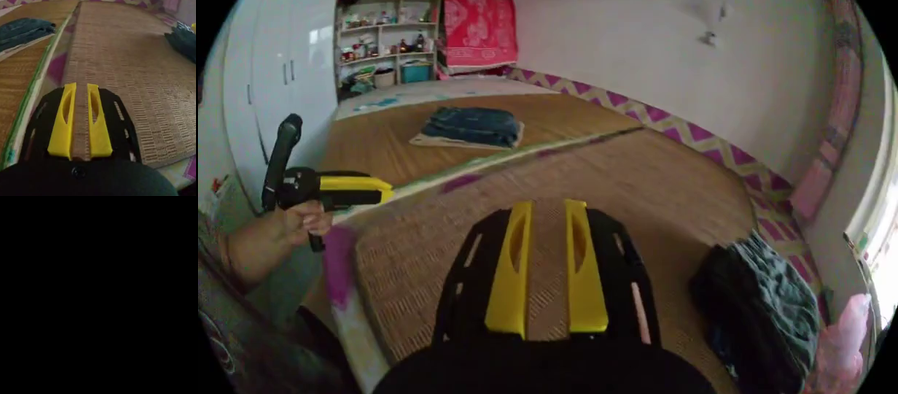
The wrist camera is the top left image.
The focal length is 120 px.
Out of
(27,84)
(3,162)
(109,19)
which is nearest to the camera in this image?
(3,162)

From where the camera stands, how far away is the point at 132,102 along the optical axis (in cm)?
38.8

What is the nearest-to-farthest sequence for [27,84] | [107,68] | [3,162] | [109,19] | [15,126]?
[3,162]
[15,126]
[27,84]
[107,68]
[109,19]

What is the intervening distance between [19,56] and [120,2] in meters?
2.157

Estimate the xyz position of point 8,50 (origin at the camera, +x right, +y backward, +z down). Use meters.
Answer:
(-0.461, -0.447, -0.235)

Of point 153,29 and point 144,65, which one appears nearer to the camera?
point 144,65

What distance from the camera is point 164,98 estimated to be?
41.5 cm

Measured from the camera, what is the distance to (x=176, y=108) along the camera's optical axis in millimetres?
390

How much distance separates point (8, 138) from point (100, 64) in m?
0.444

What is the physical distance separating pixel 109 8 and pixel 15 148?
5.657 feet

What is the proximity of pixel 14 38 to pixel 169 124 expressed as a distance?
78.6 centimetres

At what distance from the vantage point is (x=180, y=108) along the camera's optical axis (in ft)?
1.293

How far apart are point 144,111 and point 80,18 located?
94.6cm

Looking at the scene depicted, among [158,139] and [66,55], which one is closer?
[158,139]

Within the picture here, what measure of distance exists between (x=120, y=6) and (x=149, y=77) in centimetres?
161.3

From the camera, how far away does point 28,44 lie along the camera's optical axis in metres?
0.516

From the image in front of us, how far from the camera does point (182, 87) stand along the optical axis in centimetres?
46.1

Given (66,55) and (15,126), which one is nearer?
(15,126)

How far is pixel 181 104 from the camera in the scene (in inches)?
15.97

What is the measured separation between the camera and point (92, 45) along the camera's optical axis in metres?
0.586

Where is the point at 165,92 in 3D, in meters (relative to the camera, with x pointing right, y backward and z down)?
(0.274, -0.433, -0.016)

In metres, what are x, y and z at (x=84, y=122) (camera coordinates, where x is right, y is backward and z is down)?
(-0.038, -0.327, 0.071)

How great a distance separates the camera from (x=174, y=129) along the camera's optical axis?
339 millimetres
